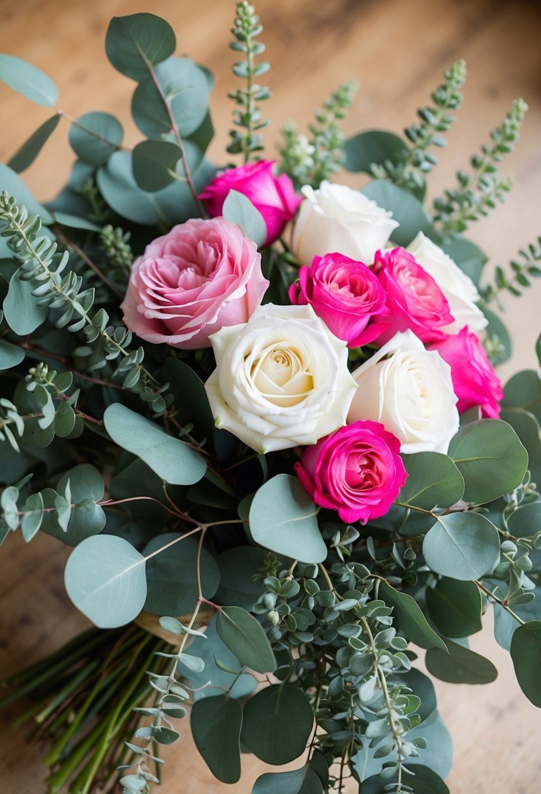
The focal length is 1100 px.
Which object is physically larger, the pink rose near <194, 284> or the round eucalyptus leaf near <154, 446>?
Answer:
pink rose
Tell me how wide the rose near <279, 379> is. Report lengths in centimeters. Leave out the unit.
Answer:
8.0
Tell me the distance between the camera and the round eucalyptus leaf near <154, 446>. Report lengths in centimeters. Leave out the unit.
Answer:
59.6
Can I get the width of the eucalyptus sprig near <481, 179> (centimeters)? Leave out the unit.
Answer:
3.7
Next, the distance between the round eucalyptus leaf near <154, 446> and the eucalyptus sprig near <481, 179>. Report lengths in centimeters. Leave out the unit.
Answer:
32.5
